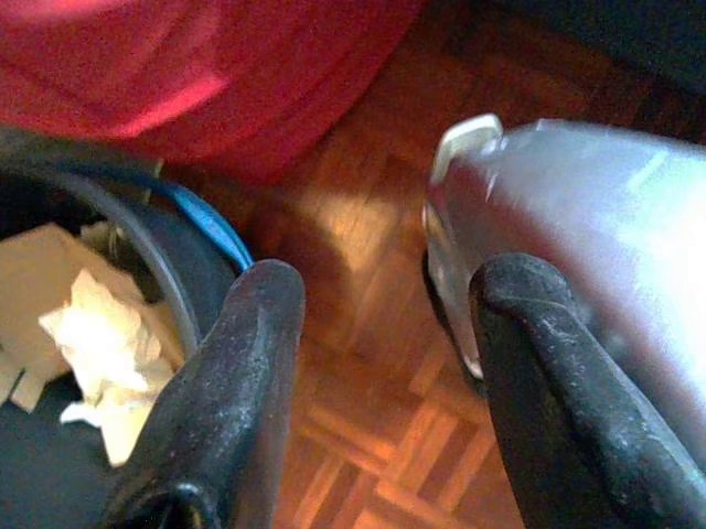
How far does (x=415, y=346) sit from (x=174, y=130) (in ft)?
1.189

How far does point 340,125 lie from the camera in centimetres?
53.2

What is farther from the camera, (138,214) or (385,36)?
(385,36)

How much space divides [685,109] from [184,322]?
21.51 inches

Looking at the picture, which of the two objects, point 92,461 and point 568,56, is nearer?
point 92,461

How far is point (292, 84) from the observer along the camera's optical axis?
1.267ft

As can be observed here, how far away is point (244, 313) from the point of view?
0.075 meters

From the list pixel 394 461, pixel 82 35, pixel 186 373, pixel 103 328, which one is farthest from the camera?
pixel 394 461

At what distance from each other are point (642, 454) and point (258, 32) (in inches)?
12.95

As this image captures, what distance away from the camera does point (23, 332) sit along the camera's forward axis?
1.332ft

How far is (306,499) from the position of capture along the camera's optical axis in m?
0.591

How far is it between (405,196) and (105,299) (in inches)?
13.07

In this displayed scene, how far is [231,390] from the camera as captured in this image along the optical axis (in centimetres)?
6.0

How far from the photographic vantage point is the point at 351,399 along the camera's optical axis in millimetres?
565

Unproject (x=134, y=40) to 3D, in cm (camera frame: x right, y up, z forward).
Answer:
(-11.3, 11.7, 22.9)

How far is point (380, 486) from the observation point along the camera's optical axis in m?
0.570

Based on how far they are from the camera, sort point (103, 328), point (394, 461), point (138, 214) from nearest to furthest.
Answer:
point (138, 214)
point (103, 328)
point (394, 461)

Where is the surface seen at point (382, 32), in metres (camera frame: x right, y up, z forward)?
(0.031, 0.243, 0.460)

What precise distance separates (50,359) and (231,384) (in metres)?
0.475

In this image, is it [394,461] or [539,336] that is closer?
[539,336]

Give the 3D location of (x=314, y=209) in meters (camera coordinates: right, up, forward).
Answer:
(-0.046, 0.068, 0.551)

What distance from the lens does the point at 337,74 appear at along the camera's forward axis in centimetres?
44.2

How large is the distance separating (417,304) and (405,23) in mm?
321
